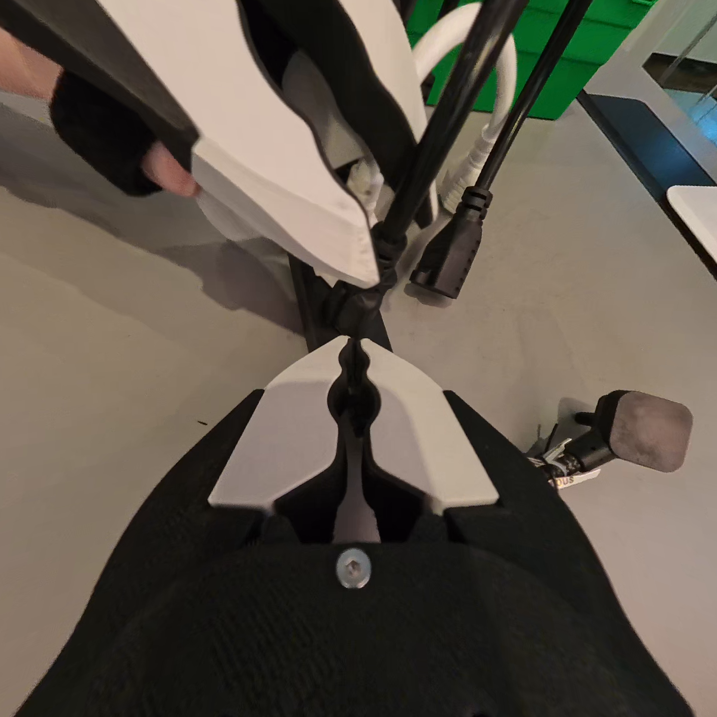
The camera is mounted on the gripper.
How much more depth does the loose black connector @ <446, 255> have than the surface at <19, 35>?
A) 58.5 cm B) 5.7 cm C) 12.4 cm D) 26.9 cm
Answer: C
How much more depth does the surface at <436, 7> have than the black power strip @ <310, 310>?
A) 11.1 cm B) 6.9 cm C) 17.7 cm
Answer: B
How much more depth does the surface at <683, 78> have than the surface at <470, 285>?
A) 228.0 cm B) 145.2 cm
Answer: A
